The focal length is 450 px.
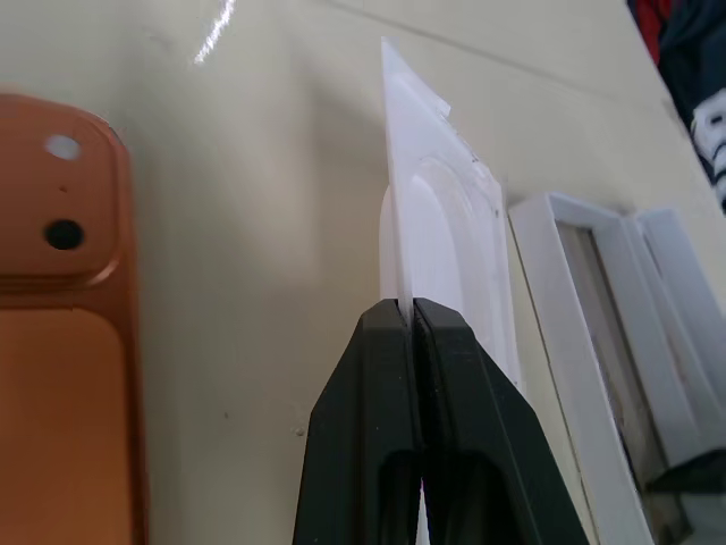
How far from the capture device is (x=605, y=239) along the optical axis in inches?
10.93

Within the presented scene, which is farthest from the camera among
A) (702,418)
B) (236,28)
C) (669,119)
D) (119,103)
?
(669,119)

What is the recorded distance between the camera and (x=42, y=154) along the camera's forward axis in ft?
0.328

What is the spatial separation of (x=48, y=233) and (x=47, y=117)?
0.096 feet

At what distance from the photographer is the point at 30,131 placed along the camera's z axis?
10.0cm

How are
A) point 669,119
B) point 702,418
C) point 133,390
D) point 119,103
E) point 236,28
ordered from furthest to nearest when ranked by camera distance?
1. point 669,119
2. point 702,418
3. point 236,28
4. point 119,103
5. point 133,390

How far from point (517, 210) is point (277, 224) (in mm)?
133

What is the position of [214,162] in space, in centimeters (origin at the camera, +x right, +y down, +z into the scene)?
(-4.5, -3.4, 13.8)

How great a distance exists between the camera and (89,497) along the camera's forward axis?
0.087 m

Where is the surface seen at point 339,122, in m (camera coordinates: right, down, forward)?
(-0.009, -0.060, 0.175)

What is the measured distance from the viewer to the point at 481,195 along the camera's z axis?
19.3cm

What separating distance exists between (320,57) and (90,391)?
0.149 metres

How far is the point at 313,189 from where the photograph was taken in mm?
156

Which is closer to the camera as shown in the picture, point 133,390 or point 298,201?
point 133,390

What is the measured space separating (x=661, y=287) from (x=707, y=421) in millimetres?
81

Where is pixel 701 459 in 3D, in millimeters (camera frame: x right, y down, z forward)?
(171, 93, 223)

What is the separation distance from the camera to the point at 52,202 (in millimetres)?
98

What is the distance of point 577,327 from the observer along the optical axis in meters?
0.200

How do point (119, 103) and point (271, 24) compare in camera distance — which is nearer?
point (119, 103)

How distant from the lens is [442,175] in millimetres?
175

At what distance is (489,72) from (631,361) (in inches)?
7.59

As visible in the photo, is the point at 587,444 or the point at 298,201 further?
the point at 587,444
